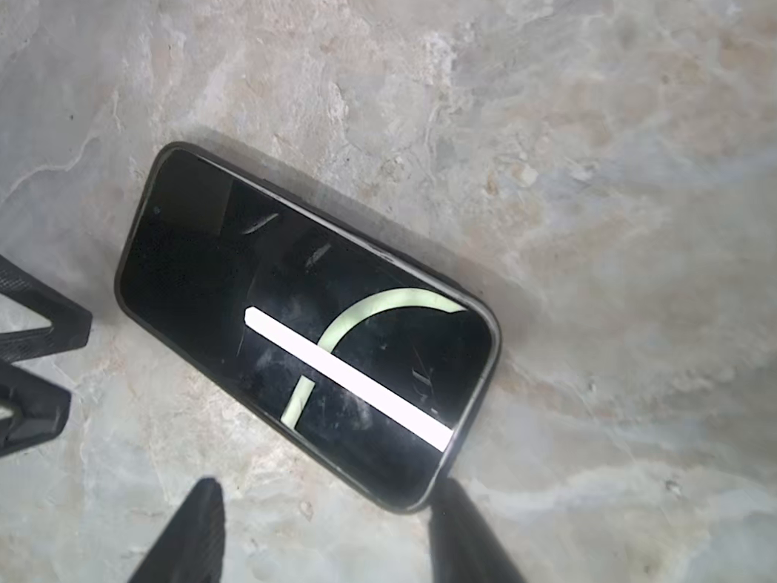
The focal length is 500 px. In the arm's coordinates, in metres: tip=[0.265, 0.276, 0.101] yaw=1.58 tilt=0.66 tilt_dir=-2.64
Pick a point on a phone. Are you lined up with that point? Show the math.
Phone: pixel (341, 340)
Where the gripper would land if lowered vertically: (405, 404)
Offset right in the image ≈ -0.023 m
Offset up in the image ≈ 0.020 m
Image right, in the arm's axes = (cos(yaw), sin(yaw)) = (cos(1.58), sin(1.58)) = (-0.009, 1.000)
Image up, in the arm's axes = (-sin(yaw), cos(yaw)) = (-1.000, -0.009)
Move = offset right × image right + offset up × image up = -0.023 × (-0.009, 1.000) + 0.020 × (-1.000, -0.009) = (-0.020, -0.023) m
Target = tip + move = (0.265, 0.276) + (-0.020, -0.023) = (0.245, 0.253) m
Distance to move = √((-0.020)² + (-0.023)²) = 0.030 m
Lined up (within 0.02 m)? 0.030 ≥ 0.02, so no
